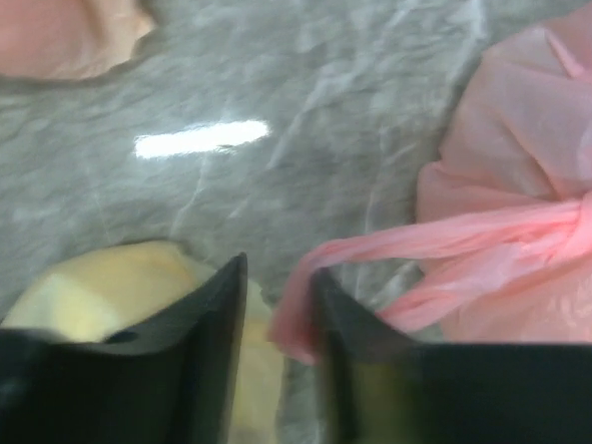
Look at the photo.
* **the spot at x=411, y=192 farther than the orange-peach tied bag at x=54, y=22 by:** 86 millimeters.
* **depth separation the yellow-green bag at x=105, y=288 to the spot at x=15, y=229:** 68 millimeters.
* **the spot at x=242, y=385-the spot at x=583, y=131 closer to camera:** The spot at x=583, y=131.
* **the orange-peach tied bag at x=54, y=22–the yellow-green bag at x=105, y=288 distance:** 143 millimeters.
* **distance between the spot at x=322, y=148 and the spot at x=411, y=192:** 74 millimeters.
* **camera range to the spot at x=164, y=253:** 252 millimeters.
